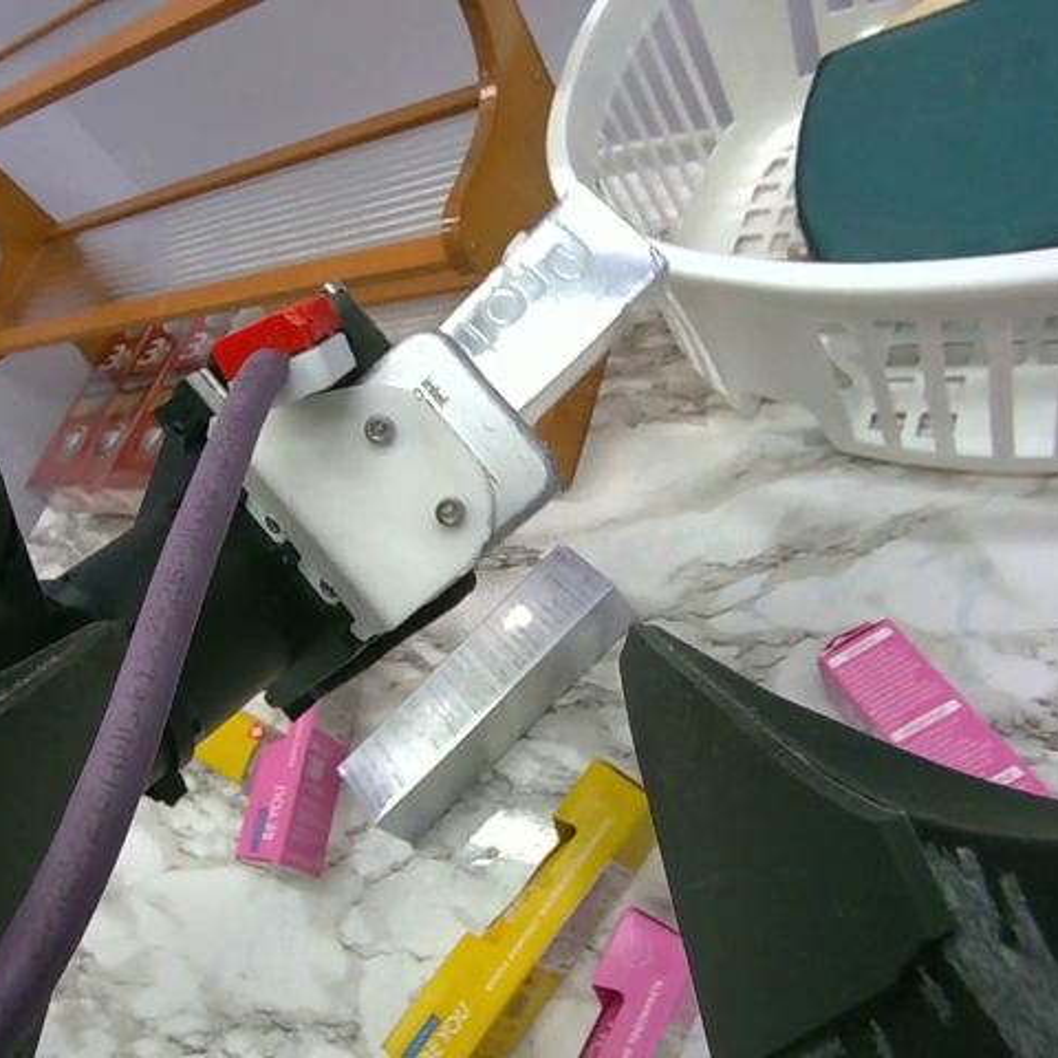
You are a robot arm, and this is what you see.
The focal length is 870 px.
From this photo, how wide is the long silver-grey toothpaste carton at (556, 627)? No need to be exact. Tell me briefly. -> It measures about 54 mm.
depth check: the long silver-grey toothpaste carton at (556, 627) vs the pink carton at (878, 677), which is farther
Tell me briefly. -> I'd go with the long silver-grey toothpaste carton.
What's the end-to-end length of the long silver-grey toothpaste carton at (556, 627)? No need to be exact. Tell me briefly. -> Best guess, 166 mm.
